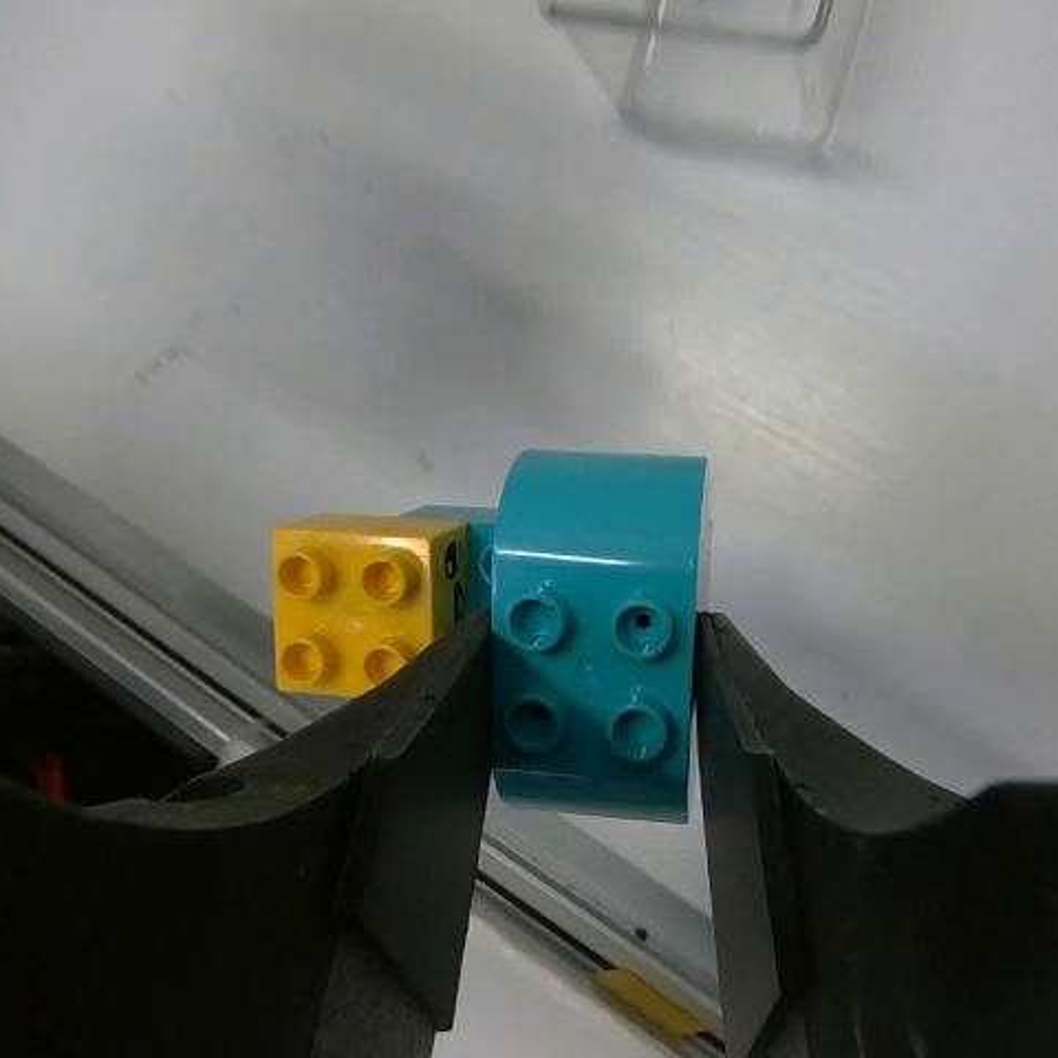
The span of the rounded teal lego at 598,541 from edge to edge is 3 centimetres.
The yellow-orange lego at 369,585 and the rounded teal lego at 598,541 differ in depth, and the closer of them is the rounded teal lego.
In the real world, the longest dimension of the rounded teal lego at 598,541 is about 6 centimetres.
